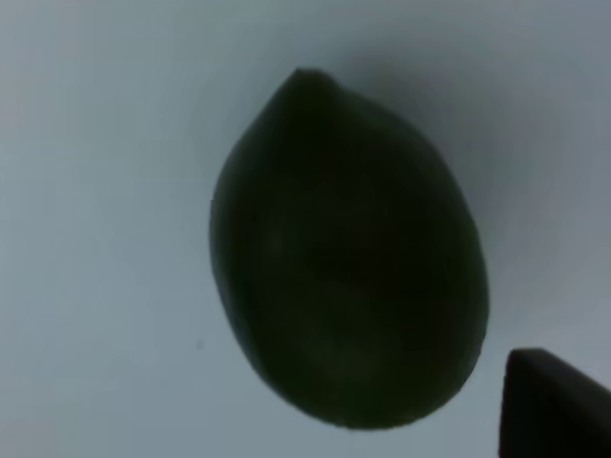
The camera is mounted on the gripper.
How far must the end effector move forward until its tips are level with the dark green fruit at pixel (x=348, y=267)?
3.2 cm along the approach axis.
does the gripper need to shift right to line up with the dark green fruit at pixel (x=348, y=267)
yes
